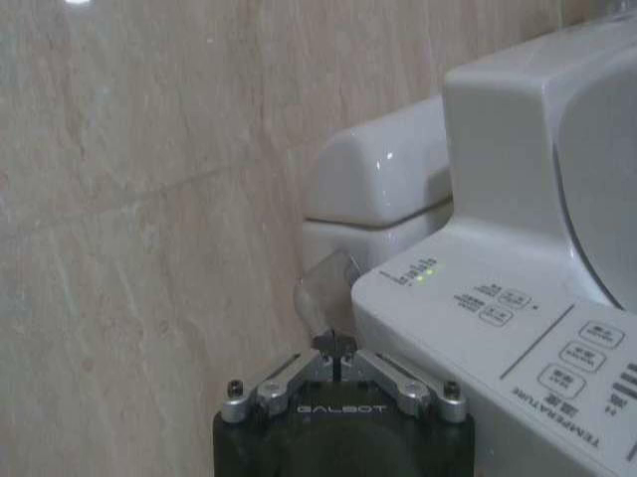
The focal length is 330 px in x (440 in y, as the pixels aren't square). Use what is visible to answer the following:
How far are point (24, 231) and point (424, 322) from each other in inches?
12.88

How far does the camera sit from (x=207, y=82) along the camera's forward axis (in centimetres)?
34.1

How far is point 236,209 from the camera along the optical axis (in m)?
0.352

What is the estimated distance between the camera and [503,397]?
117mm

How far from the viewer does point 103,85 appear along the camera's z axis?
298mm

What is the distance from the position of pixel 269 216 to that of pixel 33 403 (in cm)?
24.4

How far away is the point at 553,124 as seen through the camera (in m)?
0.166

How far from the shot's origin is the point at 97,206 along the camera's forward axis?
0.293 meters

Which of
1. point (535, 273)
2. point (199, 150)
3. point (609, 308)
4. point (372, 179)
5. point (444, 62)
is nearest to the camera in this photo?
point (609, 308)

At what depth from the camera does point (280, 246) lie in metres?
0.375

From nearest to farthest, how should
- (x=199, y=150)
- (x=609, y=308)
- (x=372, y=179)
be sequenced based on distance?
(x=609, y=308)
(x=372, y=179)
(x=199, y=150)

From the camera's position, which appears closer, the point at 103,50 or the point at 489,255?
the point at 489,255

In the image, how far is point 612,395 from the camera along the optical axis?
108 millimetres

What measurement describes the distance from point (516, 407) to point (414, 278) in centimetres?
8.4

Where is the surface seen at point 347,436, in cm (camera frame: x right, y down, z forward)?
(0.8, 5.0, 11.2)

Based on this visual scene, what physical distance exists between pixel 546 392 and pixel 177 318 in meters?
0.309

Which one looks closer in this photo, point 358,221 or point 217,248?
point 358,221

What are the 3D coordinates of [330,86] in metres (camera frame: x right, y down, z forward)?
(0.008, -0.154, 0.411)

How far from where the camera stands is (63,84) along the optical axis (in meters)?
0.284

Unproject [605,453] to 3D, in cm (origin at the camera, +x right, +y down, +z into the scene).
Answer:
(8.4, 4.6, 9.6)

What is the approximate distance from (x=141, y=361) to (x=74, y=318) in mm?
64

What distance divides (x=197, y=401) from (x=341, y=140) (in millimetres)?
245

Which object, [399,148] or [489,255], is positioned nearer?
[489,255]
